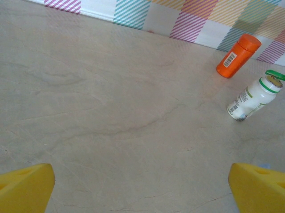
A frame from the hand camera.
Query: Is the orange bottle at pixel 238,55 more than 1 inch in width?
A) No
B) Yes
Result: B
Query: What is the Euclidean distance between the green-capped bottle at pixel 253,98 and the orange bottle at pixel 238,55?
A) 8.7 inches
B) 5.9 inches
Result: B
Query: I want to know how far the orange bottle at pixel 238,55 is from the camera.
A) 67.0 inches
B) 132.6 inches
C) 17.1 inches
D) 33.8 inches
Result: C
